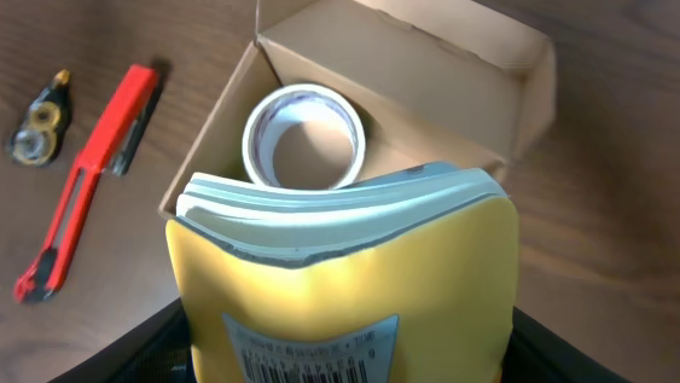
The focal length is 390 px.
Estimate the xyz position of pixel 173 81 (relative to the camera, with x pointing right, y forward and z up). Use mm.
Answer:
(-162, 378, 107)

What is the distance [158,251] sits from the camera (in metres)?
0.363

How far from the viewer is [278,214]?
7.5cm

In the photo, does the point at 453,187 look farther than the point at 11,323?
No

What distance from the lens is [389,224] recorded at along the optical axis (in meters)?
0.071

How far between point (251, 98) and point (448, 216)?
257mm

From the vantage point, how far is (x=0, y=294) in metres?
0.369

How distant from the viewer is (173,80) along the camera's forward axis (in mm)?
378

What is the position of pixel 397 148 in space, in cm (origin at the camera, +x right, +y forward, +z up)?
(5.1, 34.2, 3.8)

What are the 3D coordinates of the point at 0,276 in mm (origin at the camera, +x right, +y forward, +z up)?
(-319, 371, -79)

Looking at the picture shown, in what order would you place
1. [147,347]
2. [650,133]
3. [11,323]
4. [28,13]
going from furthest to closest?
[28,13] > [11,323] > [650,133] > [147,347]

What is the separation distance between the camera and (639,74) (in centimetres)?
34.9

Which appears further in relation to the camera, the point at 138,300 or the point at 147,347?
the point at 138,300

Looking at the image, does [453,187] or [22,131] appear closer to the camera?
[453,187]

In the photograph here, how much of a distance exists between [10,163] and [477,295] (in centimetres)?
46.6

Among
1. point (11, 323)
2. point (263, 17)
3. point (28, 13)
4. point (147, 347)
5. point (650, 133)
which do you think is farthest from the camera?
point (28, 13)

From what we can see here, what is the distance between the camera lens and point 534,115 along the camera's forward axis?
25.9cm

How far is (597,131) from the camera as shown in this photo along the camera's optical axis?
0.347 m

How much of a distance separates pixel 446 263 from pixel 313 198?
0.028 m

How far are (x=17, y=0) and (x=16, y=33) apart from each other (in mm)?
36

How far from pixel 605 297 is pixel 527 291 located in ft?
0.218

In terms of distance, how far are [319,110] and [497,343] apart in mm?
276

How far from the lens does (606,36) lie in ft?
1.161
